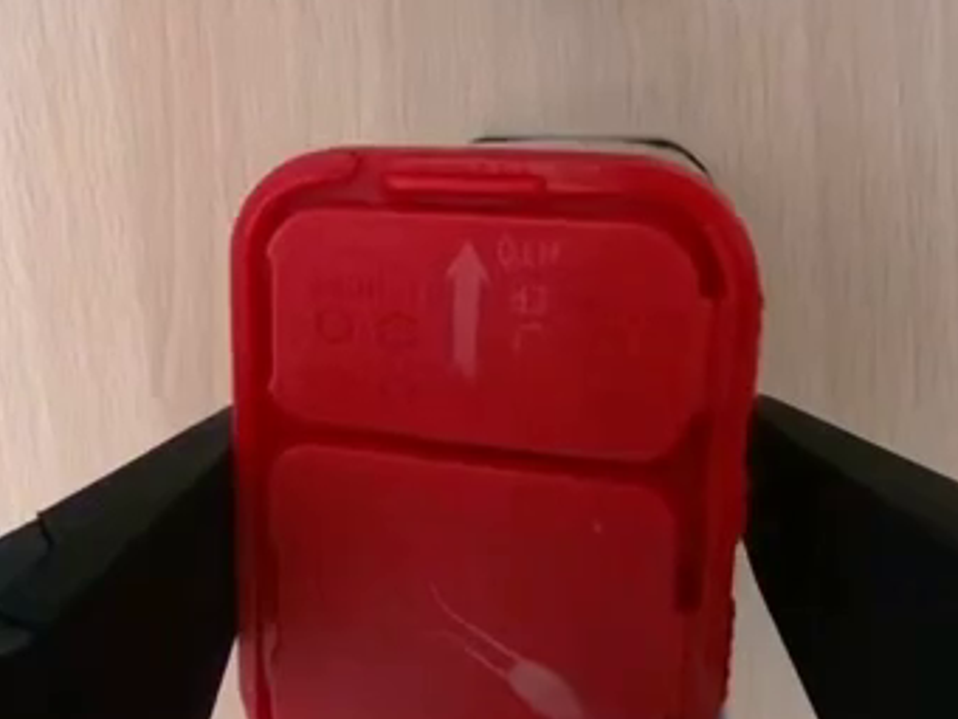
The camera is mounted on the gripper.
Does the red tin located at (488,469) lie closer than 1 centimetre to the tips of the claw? No
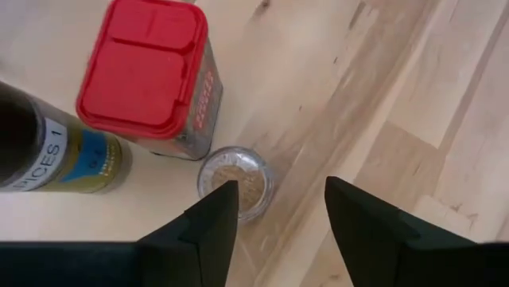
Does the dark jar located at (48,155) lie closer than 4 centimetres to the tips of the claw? No
